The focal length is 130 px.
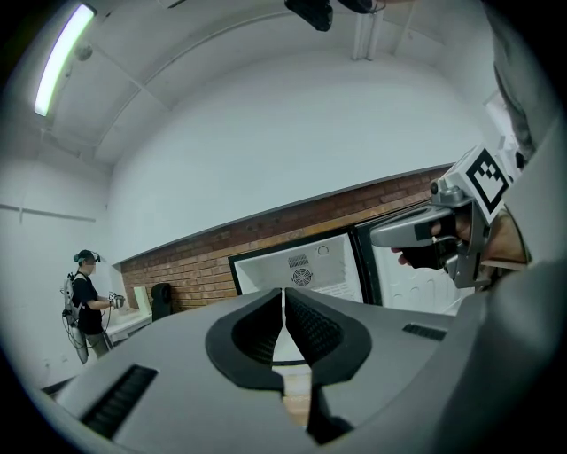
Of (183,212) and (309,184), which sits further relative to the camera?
(183,212)

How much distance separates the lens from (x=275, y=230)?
843 millimetres

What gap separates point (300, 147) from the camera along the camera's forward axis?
0.723 meters

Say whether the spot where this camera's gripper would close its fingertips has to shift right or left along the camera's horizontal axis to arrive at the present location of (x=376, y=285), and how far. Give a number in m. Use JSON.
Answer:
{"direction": "right", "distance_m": 0.240}

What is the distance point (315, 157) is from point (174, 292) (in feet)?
5.193

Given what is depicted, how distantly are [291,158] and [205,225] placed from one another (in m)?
0.666

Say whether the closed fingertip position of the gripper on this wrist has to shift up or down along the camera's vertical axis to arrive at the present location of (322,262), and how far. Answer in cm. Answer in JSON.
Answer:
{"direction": "down", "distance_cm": 10.8}

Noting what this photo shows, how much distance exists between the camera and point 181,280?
94.8cm

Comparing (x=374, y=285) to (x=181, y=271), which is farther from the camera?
(x=181, y=271)

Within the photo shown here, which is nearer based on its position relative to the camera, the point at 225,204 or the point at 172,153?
the point at 225,204

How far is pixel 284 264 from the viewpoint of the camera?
0.601 m

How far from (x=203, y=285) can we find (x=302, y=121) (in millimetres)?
1372

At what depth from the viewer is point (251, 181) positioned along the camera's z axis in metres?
0.754

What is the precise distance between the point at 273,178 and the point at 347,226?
1.731 feet

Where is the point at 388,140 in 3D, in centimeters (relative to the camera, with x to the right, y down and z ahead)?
(67.4, -54.3, 63.9)

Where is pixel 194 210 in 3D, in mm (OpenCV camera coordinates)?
(-600, -99, 807)

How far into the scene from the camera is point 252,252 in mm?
420

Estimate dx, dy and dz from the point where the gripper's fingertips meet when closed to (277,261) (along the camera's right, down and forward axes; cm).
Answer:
(-3.3, 11.4, 49.9)

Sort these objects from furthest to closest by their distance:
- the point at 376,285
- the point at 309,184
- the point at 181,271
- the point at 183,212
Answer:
1. the point at 181,271
2. the point at 183,212
3. the point at 309,184
4. the point at 376,285

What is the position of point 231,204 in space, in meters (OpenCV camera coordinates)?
(-0.306, -0.125, 0.763)

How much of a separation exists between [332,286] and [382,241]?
0.418m

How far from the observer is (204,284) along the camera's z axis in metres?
0.905

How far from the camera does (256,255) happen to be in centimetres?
41.6

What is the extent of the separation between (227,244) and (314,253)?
0.620 m

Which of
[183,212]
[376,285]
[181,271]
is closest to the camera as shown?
[376,285]

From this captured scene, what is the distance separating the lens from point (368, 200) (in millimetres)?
757

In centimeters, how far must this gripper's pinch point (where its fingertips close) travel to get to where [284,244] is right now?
29.4
